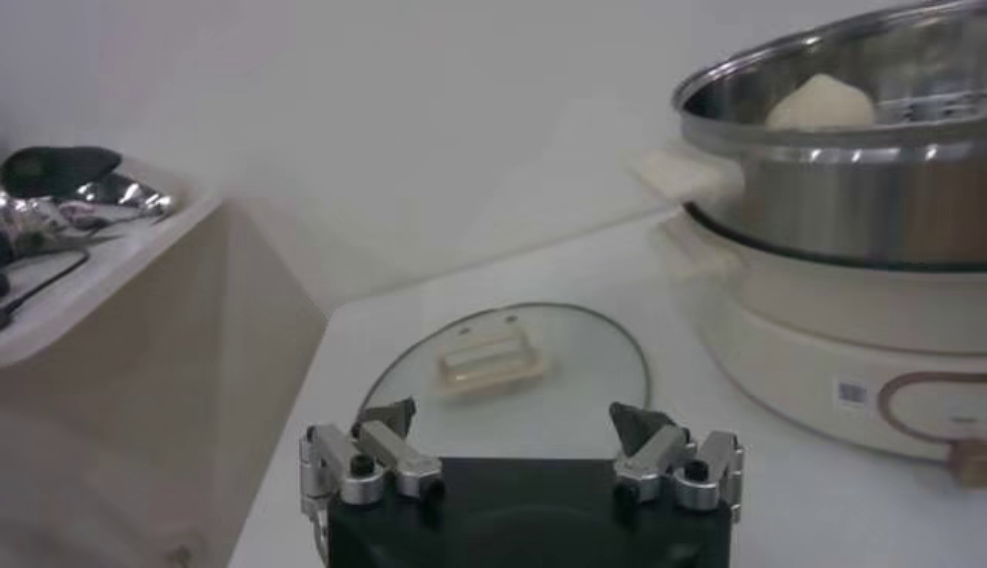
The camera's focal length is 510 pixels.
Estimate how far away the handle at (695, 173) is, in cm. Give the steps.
True span ≈ 6.7 cm
Endpoints: (636, 173), (742, 173)
Apparent span = 742 - 636 = 106 px
Distance from the camera = focal length * true span / apparent span = 510 * 6.7 / 106 = 32.2 cm
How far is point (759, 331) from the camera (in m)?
0.34
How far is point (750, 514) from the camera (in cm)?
32.0
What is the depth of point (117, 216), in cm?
58.2
